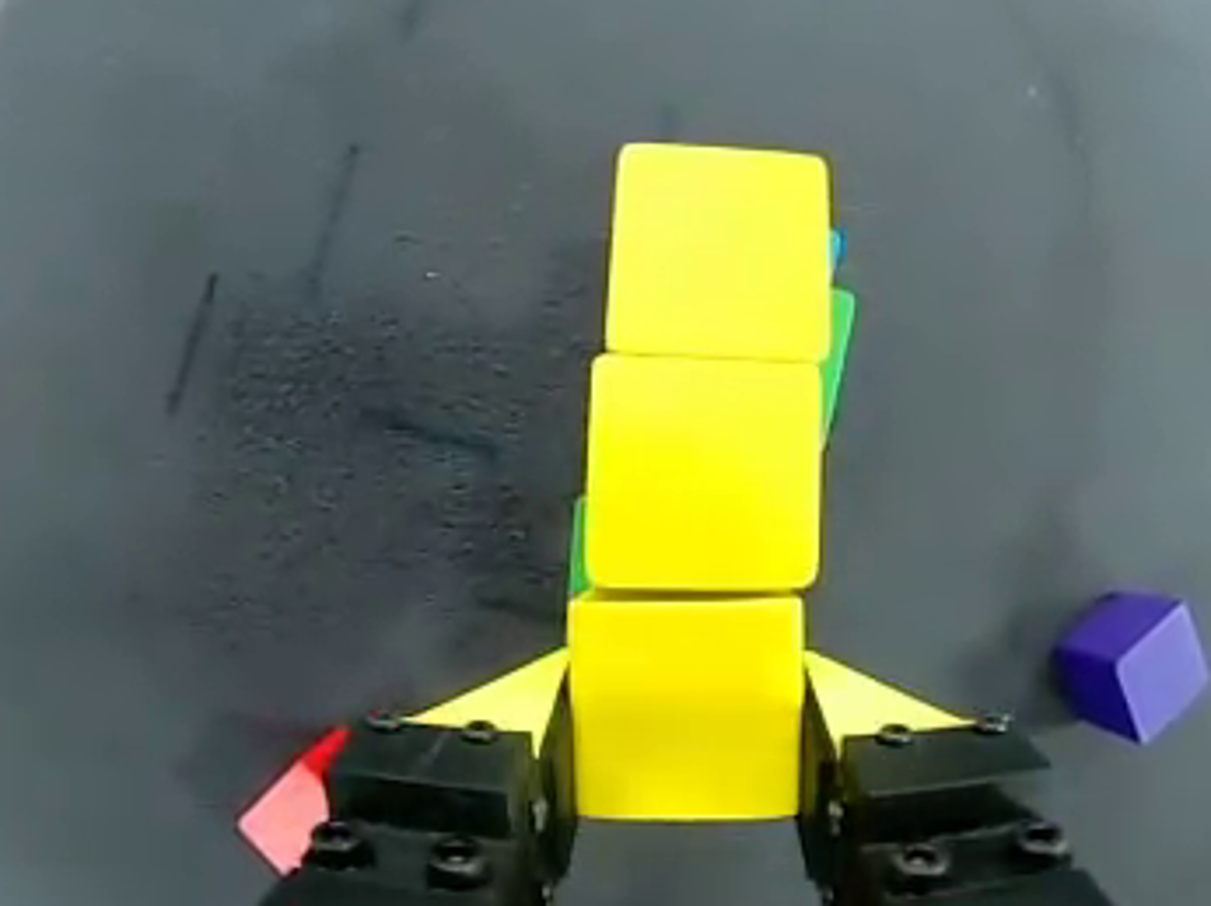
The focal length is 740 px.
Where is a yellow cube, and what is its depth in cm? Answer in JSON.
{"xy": [715, 229], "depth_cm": 10.0}
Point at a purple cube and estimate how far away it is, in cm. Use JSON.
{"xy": [1128, 662], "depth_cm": 15.9}
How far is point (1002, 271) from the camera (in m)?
0.20
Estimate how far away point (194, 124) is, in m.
0.18
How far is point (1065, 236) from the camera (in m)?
0.21
